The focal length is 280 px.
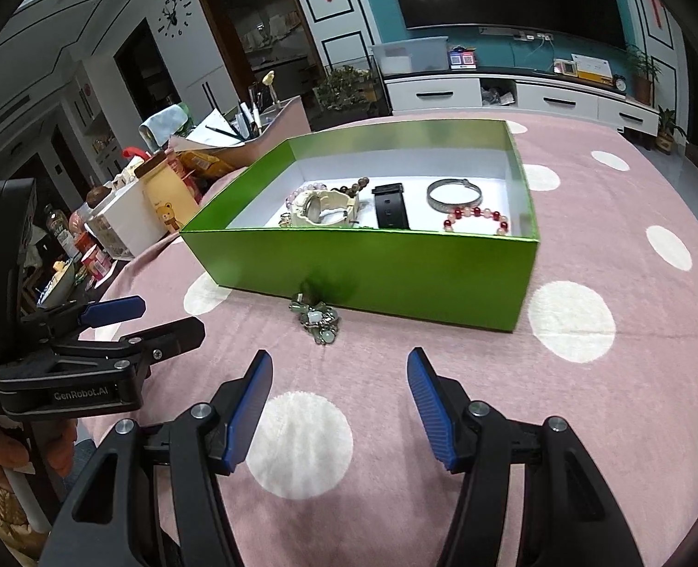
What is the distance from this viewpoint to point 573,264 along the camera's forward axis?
0.17 metres

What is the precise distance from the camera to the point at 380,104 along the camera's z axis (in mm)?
1721

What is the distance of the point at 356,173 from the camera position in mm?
345

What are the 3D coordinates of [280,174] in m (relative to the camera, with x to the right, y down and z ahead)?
(-0.087, -0.140, 0.338)

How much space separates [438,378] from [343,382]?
3.42 inches

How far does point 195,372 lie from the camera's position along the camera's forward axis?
0.20 meters

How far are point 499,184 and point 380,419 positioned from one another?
0.864ft

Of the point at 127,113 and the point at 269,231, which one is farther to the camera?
the point at 127,113

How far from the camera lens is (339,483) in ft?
0.41

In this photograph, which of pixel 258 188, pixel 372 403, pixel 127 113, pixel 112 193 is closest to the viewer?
pixel 372 403

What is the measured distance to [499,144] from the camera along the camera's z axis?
0.24 meters

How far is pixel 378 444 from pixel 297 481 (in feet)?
0.17

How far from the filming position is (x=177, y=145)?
0.41 meters

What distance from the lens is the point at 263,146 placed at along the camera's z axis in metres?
0.47

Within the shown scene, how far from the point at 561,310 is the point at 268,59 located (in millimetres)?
4443

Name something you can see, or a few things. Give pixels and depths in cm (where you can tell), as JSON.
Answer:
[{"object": "jade bracelet", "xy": [321, 322]}, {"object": "green box", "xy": [360, 269], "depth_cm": 16.8}]

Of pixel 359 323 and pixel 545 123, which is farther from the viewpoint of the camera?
pixel 545 123

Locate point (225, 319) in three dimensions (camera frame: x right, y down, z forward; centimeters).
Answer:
(-11.1, 3.2, 23.7)
